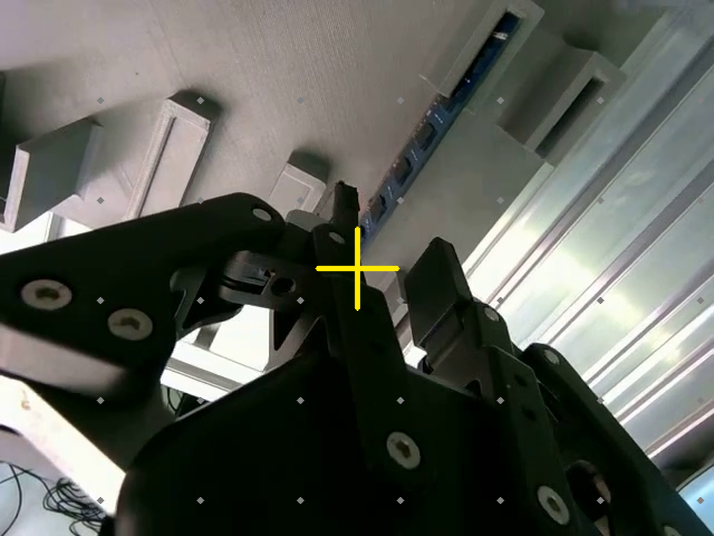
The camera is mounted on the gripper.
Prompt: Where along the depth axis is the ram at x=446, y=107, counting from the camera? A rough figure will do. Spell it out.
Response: One hundred forty-eight millimetres.

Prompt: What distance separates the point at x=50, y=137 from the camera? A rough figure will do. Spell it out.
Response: One hundred forty-seven millimetres.

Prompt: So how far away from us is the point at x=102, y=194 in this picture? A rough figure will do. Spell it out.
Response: One hundred eighty-three millimetres.

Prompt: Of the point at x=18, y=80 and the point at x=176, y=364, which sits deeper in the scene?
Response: The point at x=176, y=364.

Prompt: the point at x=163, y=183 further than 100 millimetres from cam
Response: Yes.

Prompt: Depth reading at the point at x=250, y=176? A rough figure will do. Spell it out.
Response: One hundred seventy-nine millimetres.

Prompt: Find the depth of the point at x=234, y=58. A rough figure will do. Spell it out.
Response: One hundred fifty-seven millimetres.

